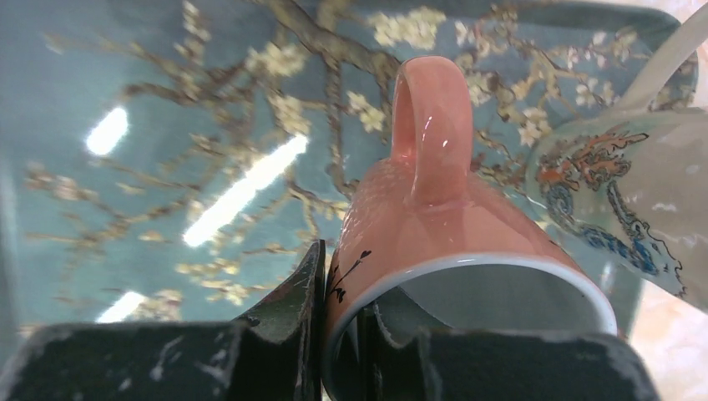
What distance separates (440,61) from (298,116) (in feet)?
0.457

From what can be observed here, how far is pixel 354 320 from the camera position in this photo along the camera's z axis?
8.8cm

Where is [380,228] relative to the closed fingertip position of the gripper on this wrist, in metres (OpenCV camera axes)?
(0.011, -0.013, -0.048)

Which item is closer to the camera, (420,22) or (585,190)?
(585,190)

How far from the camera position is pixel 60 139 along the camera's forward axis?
21.9 centimetres

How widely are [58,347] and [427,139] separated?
8.1 cm

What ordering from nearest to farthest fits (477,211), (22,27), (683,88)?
(477,211), (22,27), (683,88)

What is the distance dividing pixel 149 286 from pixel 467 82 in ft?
0.824

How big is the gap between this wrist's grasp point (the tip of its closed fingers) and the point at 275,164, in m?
0.104

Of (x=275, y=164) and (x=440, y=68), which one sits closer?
(x=440, y=68)

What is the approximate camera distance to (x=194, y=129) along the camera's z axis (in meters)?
0.223

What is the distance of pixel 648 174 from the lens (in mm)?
148

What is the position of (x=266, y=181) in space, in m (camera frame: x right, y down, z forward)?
(-0.056, -0.014, 0.233)

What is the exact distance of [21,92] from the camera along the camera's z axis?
0.212 m

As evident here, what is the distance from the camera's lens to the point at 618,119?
0.188 m

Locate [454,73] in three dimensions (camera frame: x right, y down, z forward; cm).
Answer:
(2.7, -3.4, 9.6)

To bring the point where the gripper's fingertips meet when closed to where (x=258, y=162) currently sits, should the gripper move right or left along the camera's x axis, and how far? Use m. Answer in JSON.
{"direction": "left", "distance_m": 0.057}

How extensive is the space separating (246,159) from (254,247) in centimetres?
5.9

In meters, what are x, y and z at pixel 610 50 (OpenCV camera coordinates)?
(0.167, -0.099, 0.232)

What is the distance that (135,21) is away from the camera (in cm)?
20.8

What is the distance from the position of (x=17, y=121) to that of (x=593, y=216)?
32.9cm

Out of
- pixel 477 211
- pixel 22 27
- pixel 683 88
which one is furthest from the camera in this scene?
pixel 683 88

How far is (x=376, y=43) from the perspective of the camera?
0.220 m

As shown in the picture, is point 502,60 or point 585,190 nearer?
point 585,190

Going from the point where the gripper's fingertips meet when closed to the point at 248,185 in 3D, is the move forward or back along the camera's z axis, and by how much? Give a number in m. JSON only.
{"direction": "forward", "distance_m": 0.083}

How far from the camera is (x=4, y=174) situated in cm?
22.2

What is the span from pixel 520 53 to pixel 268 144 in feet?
0.558
